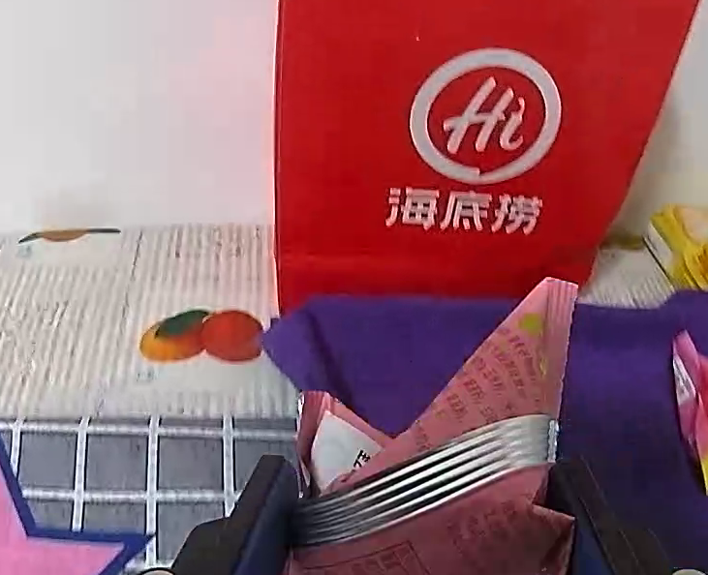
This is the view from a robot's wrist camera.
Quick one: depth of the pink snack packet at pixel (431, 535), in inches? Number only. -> 3.6
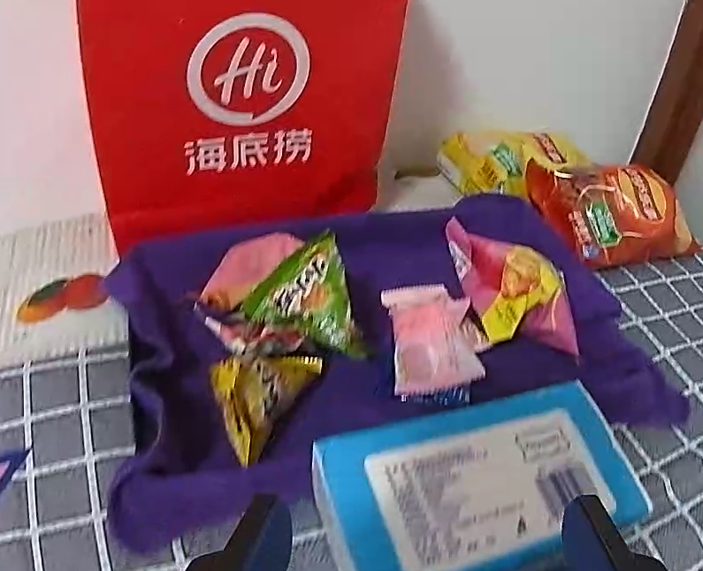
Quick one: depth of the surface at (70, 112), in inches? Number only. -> 16.6
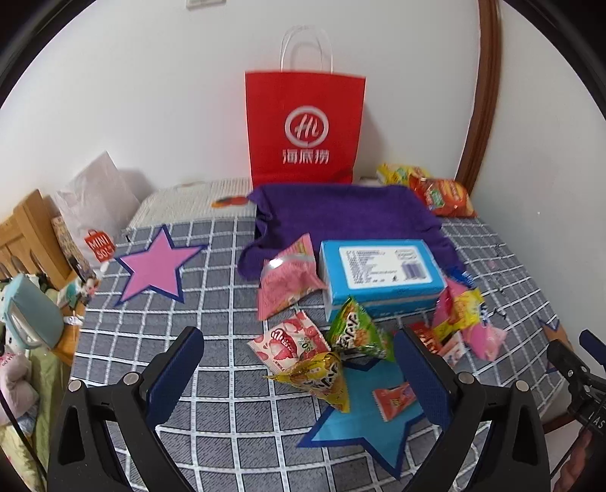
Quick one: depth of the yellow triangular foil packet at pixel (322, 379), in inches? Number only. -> 6.9
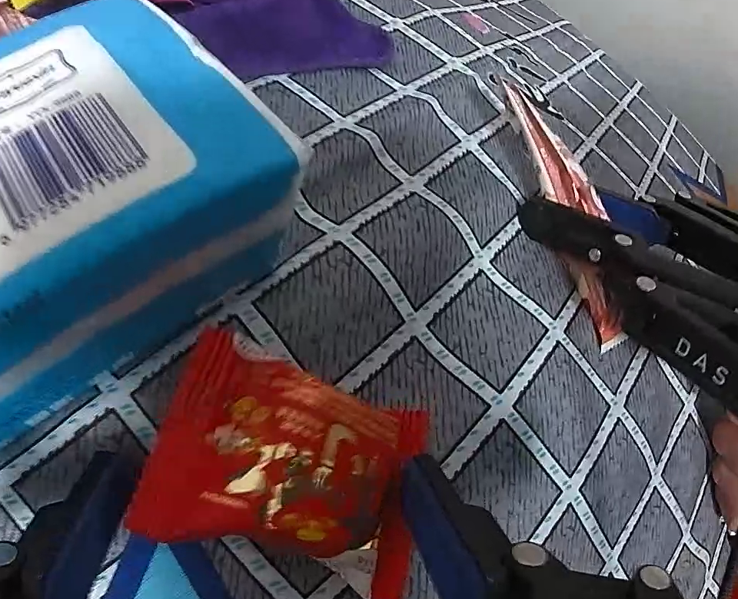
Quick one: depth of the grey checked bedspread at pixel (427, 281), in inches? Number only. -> 6.2
